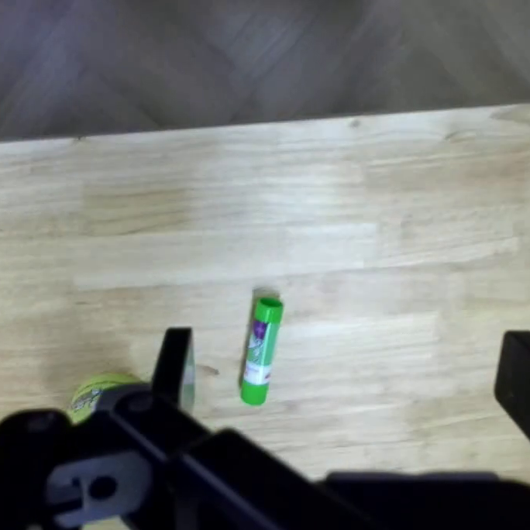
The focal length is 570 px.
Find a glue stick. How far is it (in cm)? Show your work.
Pixel: (261, 353)
Edges: (250, 405), (271, 297)
Span in pixels = √((271 − 250)² + (405 − 297)²) = 110 px
Physical span ≈ 10.9 cm
Depth = focal length × physical span / span in pixels = 570 × 10.9 / 110 = 56.5 cm
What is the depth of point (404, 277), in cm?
53.4
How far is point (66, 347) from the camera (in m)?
0.54
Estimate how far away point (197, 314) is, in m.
0.54
